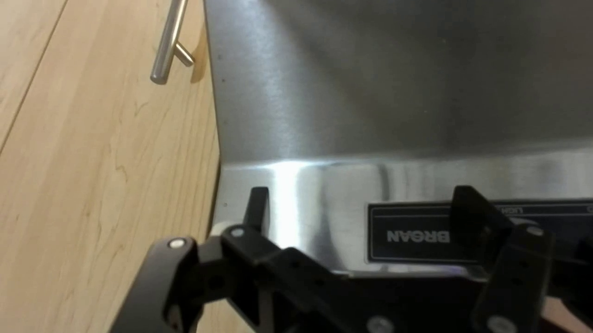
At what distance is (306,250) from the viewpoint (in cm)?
18.7

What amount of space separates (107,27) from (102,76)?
0.214 ft

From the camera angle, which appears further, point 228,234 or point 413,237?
point 413,237

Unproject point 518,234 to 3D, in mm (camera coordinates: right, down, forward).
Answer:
(75, 23, 116)

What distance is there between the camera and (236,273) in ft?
0.378

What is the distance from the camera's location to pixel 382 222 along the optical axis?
17.8cm

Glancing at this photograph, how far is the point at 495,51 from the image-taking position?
0.452 feet

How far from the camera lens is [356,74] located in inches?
6.19

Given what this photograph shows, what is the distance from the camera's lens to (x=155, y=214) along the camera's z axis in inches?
9.25

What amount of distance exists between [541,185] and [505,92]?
49 mm

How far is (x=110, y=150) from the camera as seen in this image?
0.901ft

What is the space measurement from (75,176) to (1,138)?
13.1 centimetres

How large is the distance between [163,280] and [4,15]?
54.5cm

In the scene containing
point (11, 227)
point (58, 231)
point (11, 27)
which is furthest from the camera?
point (11, 27)

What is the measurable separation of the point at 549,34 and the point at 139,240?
24.9 cm

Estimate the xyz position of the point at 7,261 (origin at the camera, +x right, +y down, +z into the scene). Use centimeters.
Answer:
(-22.8, 7.4, 26.7)

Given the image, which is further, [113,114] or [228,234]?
[113,114]

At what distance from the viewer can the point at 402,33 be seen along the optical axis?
14.0 cm

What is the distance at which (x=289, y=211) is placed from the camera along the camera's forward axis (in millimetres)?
199

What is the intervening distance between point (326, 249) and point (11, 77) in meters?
0.408

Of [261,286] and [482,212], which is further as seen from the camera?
[482,212]

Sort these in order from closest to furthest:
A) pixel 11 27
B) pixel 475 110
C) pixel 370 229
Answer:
pixel 475 110, pixel 370 229, pixel 11 27

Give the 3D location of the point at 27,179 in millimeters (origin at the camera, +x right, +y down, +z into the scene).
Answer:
(-236, 11, 297)
